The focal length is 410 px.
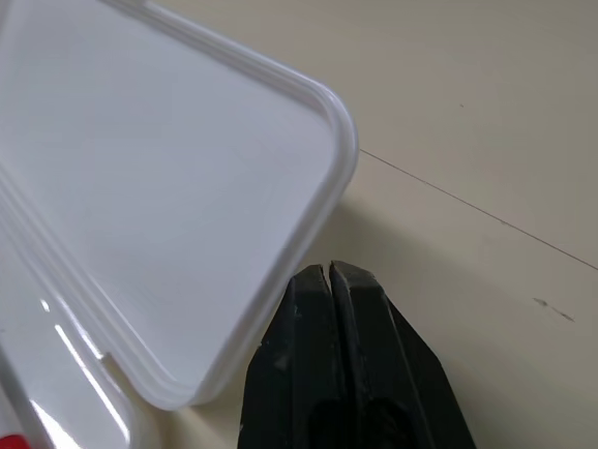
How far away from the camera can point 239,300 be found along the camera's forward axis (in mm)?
104

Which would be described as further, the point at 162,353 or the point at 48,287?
the point at 48,287

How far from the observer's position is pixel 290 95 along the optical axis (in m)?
0.11

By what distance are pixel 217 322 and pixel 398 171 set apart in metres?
0.12

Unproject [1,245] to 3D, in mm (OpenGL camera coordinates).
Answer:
(-131, -9, -172)

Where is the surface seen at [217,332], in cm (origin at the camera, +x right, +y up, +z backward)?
(-2.1, -2.9, -10.6)

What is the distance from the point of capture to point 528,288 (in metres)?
0.15

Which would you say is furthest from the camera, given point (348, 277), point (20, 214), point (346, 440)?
point (20, 214)

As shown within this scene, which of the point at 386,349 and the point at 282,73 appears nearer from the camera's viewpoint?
the point at 386,349

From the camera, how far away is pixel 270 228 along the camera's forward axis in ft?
0.34

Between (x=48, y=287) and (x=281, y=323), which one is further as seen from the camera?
(x=48, y=287)

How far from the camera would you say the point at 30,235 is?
16.6 cm

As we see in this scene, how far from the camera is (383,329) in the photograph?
0.07m

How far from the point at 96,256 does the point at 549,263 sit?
0.544ft

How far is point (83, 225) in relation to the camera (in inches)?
5.80

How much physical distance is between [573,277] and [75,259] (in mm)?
182

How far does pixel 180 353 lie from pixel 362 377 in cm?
6.6

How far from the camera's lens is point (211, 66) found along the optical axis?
0.13 m

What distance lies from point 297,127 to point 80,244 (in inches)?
3.66

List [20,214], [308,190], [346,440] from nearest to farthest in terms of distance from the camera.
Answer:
[346,440], [308,190], [20,214]

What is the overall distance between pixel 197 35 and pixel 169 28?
0.02 m

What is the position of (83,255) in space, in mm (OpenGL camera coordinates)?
(-77, -11, -142)

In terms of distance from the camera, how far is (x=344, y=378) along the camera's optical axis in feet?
0.21
